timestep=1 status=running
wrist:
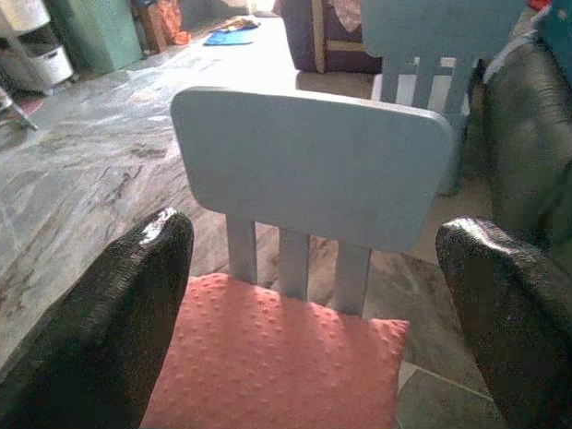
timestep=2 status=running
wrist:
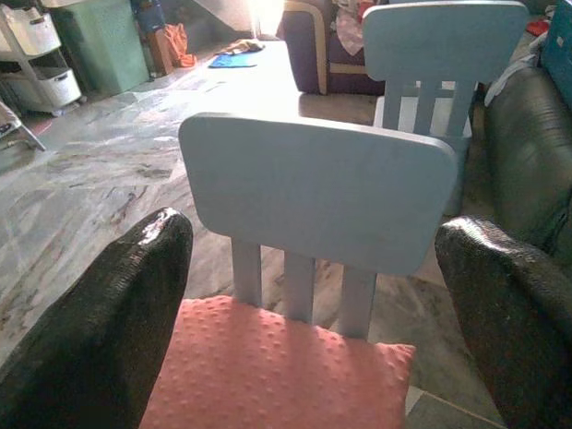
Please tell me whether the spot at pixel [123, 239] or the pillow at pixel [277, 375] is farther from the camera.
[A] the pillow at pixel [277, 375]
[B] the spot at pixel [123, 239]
A
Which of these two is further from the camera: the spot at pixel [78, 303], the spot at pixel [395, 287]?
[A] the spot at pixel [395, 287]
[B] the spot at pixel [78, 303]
A
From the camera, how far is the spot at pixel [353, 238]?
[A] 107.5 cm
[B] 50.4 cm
B
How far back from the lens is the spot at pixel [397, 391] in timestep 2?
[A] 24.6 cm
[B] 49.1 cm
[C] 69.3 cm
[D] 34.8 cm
B
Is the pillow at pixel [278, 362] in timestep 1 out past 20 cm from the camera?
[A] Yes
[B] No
A
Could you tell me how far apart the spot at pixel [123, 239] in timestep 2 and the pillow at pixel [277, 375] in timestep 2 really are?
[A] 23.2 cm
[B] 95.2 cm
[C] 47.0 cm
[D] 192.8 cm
C
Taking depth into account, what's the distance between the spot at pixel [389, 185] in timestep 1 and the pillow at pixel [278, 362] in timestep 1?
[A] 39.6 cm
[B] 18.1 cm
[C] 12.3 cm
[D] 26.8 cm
D
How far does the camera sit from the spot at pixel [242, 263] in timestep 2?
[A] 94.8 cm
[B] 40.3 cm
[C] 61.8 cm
C
